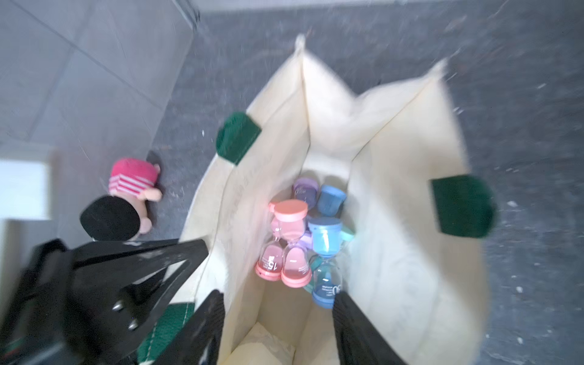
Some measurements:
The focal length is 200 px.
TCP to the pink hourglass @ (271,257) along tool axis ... 5.7 inches.
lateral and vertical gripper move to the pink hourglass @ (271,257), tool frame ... Left by 0.7 inches / down by 4.9 inches.
